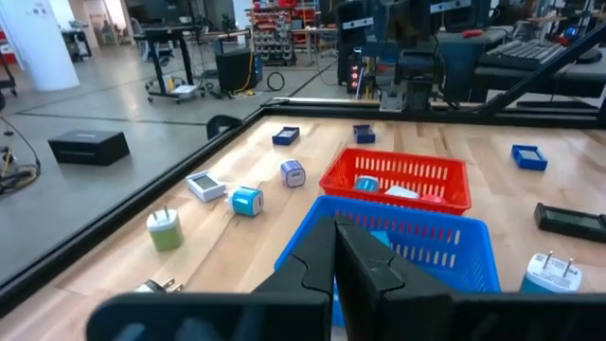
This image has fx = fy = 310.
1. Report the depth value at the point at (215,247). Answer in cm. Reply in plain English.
About 33.6 centimeters from the camera.
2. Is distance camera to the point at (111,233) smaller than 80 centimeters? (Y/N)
Y
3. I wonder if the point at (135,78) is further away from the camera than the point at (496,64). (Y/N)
Y
